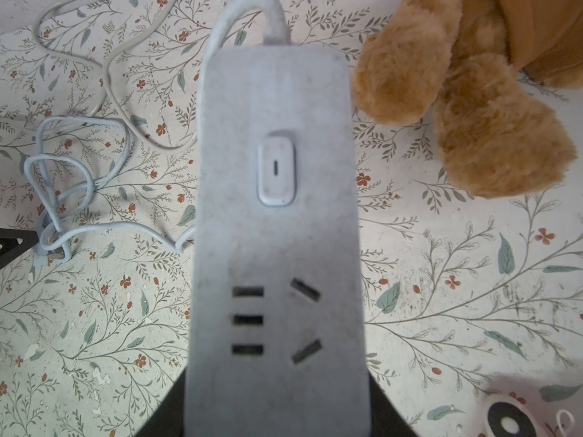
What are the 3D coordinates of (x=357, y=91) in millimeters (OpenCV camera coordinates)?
(49, -90, 187)

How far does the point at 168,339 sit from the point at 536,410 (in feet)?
1.222

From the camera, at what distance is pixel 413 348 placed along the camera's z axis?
0.250m

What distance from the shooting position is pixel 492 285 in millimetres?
244

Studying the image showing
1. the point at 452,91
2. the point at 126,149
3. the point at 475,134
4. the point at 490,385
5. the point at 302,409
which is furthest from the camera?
the point at 126,149

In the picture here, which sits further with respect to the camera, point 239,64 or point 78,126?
point 78,126

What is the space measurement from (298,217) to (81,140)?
0.457 meters

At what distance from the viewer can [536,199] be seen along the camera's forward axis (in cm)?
24.5

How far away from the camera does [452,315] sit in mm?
247

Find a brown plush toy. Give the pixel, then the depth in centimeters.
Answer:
[497, 144], 16.7 centimeters

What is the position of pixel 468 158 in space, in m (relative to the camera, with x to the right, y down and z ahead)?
(0.124, -0.040, 0.181)

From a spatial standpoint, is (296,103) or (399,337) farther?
(399,337)

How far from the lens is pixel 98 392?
0.308 metres

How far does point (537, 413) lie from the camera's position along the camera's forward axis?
22.9cm

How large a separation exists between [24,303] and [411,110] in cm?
55.2

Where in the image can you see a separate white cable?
[106,72]

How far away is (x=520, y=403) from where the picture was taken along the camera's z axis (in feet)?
0.706

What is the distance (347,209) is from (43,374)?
0.496m

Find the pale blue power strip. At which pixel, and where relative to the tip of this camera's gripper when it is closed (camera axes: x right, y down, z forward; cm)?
[276, 235], offset (0.2, -4.5, -3.3)

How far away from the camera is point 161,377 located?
0.295m
